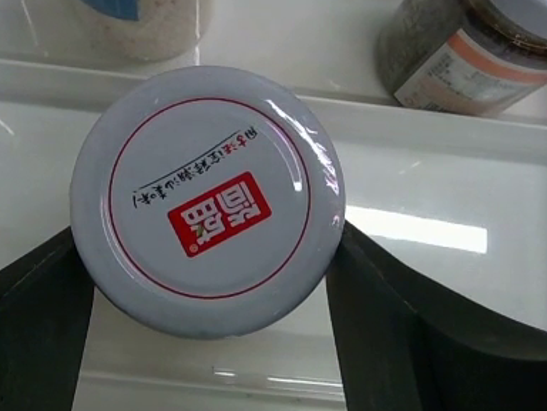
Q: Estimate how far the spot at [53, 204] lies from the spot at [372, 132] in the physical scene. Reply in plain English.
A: 0.132 metres or so.
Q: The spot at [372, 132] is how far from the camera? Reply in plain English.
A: 0.232 metres from the camera.
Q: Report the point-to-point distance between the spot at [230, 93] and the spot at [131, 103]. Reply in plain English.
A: The distance is about 0.022 metres.
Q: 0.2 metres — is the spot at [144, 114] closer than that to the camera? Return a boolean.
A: true
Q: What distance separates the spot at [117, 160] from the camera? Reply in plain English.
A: It's 0.119 metres away.
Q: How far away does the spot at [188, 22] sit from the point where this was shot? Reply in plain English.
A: 0.211 metres from the camera.
